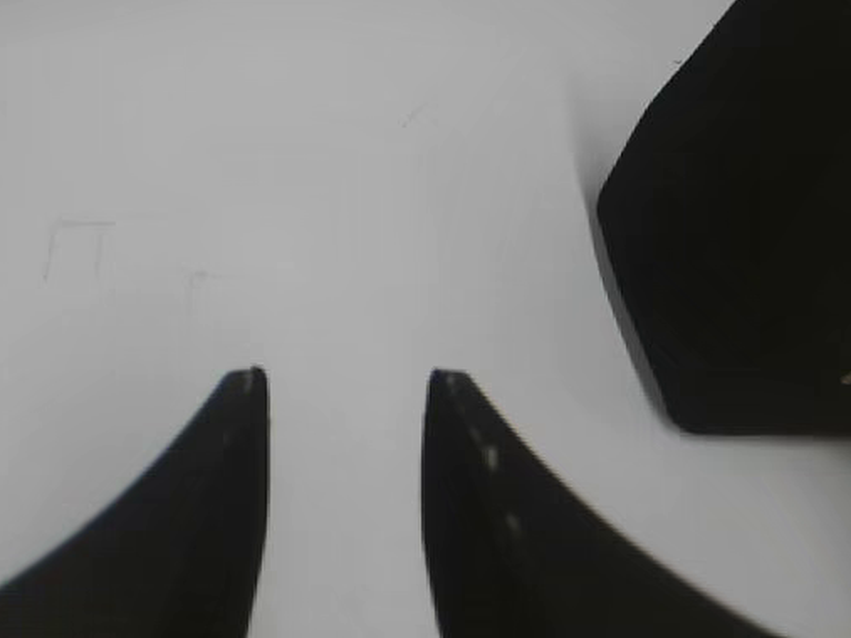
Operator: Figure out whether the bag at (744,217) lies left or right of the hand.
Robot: right
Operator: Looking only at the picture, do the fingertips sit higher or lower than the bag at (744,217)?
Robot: lower
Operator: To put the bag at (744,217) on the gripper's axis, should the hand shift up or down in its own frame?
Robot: down
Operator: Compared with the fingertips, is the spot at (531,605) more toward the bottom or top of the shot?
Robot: bottom
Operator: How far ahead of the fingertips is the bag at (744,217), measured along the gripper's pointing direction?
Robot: 0.185 meters
